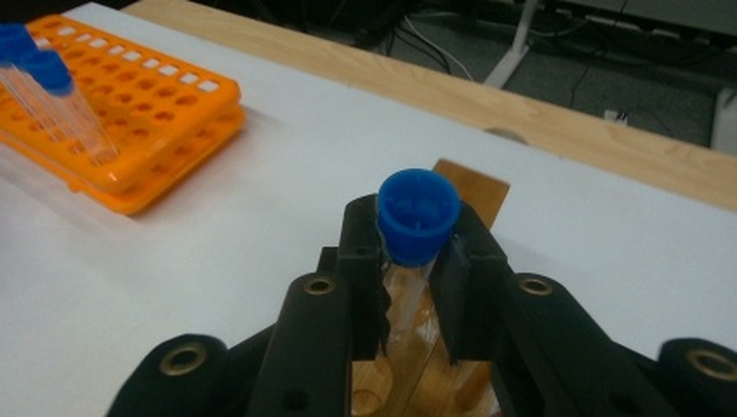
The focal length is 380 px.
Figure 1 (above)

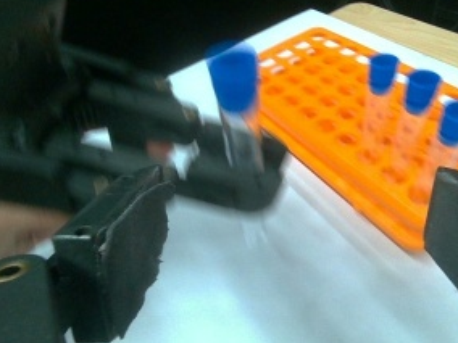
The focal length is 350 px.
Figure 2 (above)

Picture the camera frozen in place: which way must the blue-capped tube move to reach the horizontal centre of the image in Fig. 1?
Right.
